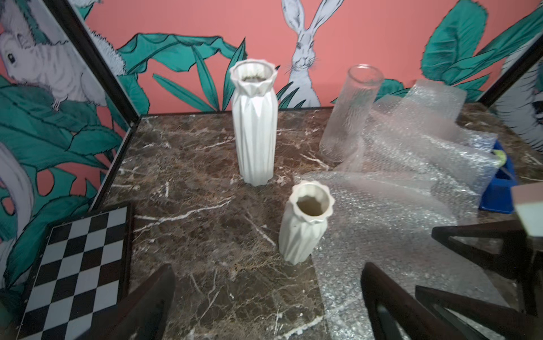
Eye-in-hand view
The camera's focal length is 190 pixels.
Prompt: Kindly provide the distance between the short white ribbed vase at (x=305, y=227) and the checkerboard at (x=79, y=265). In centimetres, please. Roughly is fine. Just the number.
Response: 38

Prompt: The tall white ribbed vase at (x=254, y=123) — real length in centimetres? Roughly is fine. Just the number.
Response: 24

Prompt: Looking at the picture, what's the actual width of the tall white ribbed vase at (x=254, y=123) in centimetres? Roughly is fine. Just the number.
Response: 7

